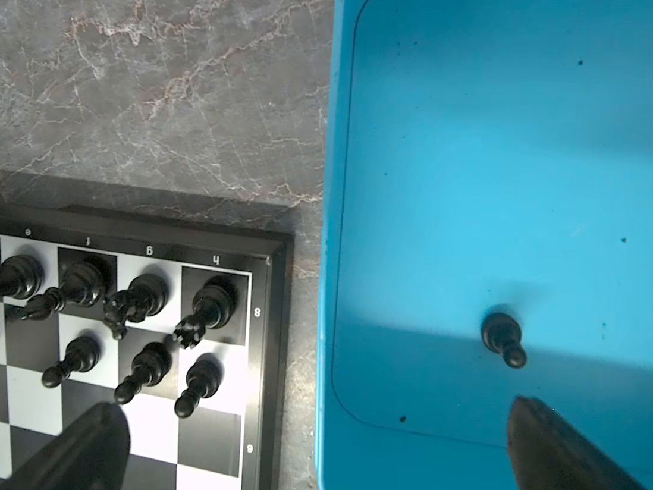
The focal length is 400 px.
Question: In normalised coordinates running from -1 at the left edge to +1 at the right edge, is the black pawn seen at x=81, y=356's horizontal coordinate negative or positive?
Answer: negative

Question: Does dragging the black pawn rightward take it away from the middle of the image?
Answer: no

